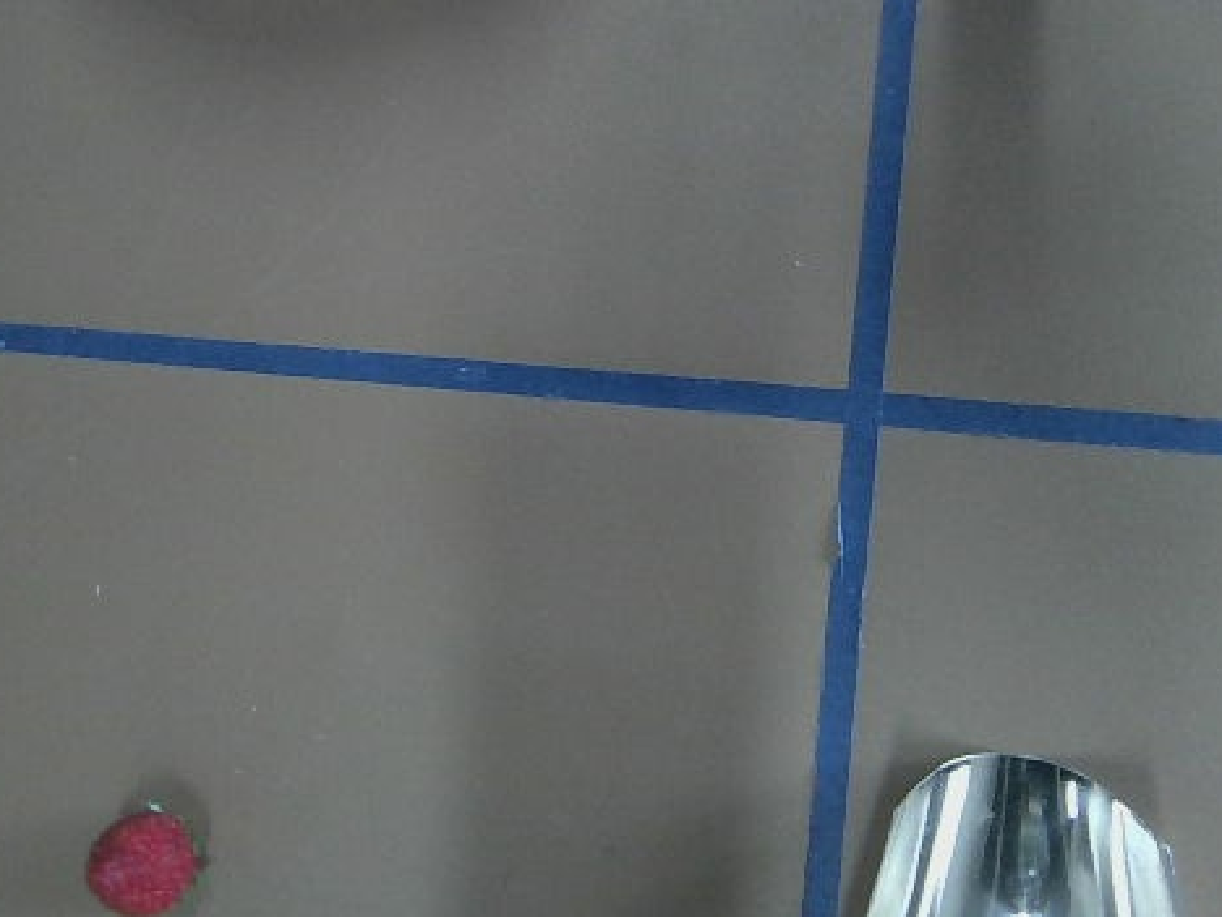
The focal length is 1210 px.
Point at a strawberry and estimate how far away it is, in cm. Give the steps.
Location: (139, 868)
Opposite edges: (109, 829), (179, 899)
Size in the image = √((179 - 109)² + (899 - 829)²) = 99 px
Physical size ≈ 3.0 cm
Depth = focal length × physical size / size in the image = 1210 × 3.0 / 99 = 36.7 cm
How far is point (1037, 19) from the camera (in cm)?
34.9
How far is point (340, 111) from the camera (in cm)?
39.1
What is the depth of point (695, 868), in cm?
35.3
